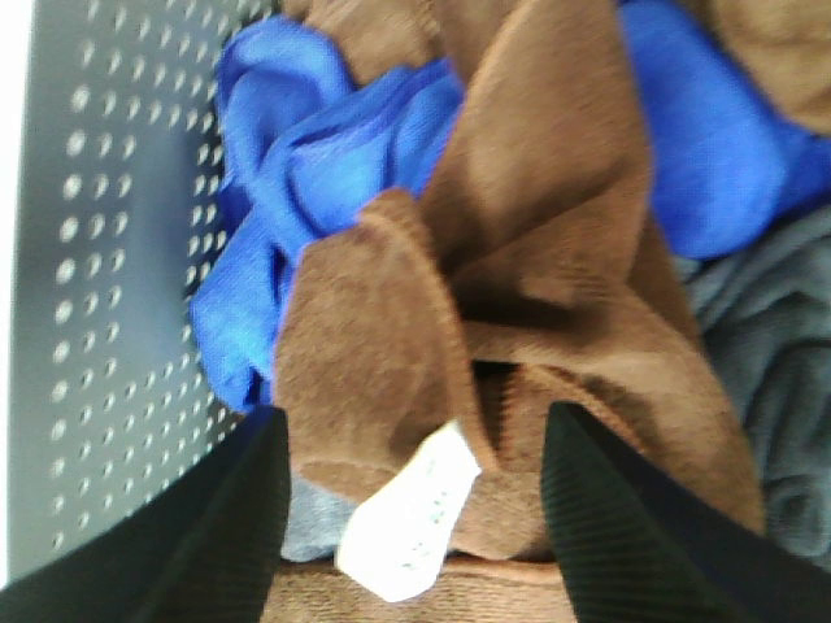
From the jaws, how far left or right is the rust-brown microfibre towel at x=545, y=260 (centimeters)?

3.2 centimeters to the right.

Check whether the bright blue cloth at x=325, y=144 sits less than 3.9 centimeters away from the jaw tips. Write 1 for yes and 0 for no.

0

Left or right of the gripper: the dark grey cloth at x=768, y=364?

Right.

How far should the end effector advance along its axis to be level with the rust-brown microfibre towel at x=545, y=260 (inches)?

1.6 inches.

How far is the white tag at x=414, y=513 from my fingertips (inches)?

0.5 inches.

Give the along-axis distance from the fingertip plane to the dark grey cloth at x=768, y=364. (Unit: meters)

0.071 meters.

